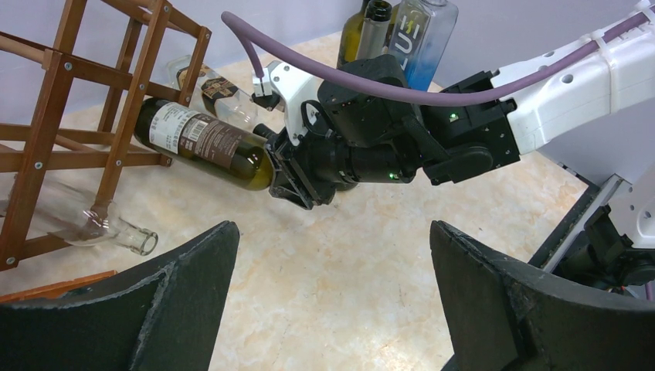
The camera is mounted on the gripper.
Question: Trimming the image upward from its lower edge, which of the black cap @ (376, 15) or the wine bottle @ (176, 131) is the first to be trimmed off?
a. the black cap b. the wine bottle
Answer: b

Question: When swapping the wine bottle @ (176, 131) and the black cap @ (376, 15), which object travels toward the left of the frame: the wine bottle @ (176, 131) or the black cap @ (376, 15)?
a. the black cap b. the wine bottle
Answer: a

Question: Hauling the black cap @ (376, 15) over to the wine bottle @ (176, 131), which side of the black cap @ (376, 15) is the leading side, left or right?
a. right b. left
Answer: b

